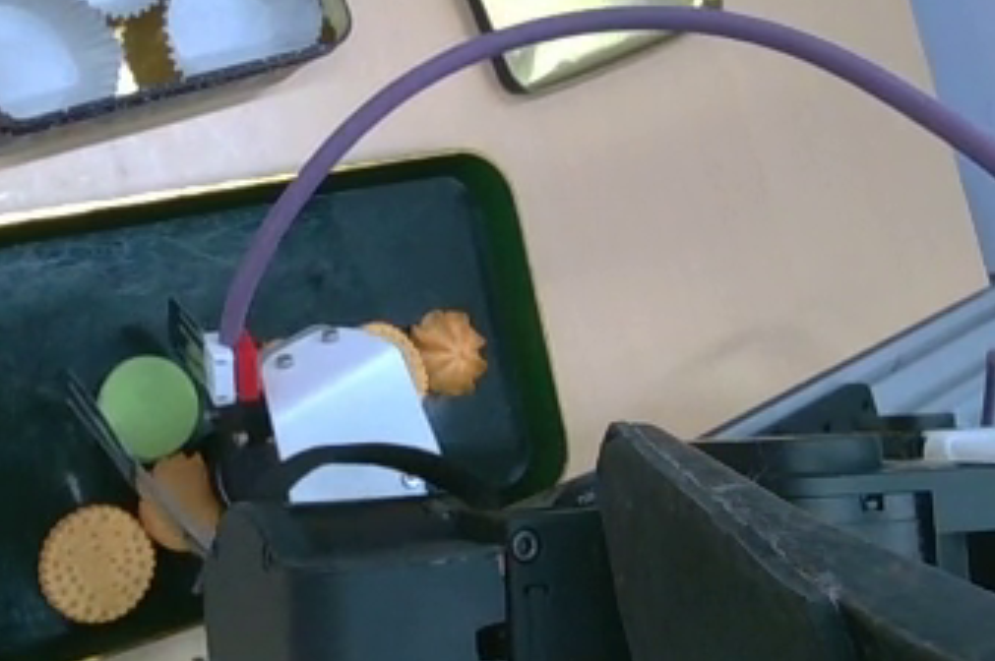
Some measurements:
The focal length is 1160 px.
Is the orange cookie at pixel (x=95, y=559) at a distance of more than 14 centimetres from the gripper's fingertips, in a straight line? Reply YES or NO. YES.
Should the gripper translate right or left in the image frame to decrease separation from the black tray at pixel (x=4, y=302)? Left.
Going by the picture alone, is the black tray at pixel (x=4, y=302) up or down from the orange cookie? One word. Up.
